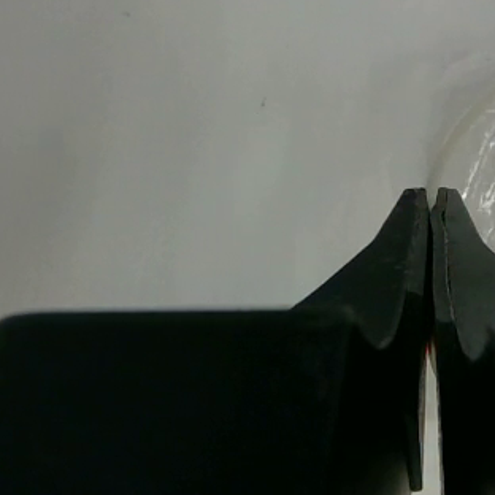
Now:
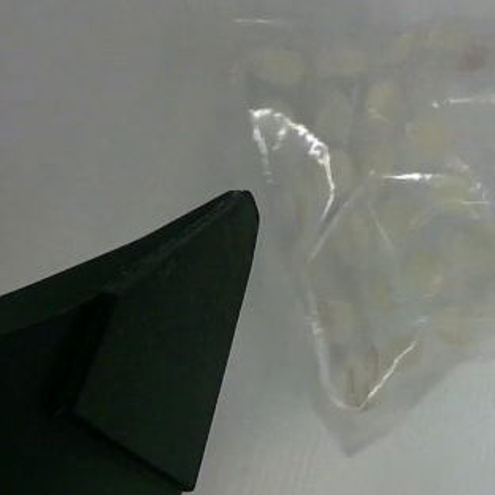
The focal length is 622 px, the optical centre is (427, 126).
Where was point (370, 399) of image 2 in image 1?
hidden
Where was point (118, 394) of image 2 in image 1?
on the gripper
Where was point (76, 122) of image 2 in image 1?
out of view
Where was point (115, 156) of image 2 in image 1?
out of view
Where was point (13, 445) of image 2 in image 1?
on the gripper
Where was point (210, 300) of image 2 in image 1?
on the gripper
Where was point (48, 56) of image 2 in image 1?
out of view
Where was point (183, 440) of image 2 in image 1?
on the gripper
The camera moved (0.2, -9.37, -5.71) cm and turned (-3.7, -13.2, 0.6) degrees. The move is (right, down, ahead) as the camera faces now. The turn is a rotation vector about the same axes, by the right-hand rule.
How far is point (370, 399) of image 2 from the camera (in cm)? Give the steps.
In image 1: hidden, so can't triangulate
Depth ≈ 38.9 cm
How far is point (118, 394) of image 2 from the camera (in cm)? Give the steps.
In image 1: it moves with the camera, so can't triangulate
Depth ≈ 8.6 cm
